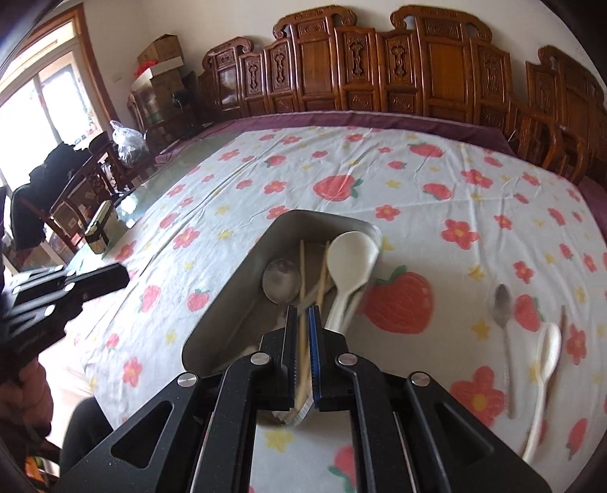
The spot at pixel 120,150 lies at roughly 1264 millimetres from the camera.
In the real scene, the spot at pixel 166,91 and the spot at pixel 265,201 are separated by 1783 millimetres, point to point.
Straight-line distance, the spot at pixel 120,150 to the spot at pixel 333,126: 1608 millimetres.
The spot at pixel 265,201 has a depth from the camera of 391 millimetres.
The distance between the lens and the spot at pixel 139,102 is 1195 millimetres.
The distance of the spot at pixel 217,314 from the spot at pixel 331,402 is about 170 millimetres.
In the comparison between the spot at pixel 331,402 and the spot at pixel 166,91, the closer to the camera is the spot at pixel 331,402.
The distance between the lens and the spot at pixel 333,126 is 894 millimetres.
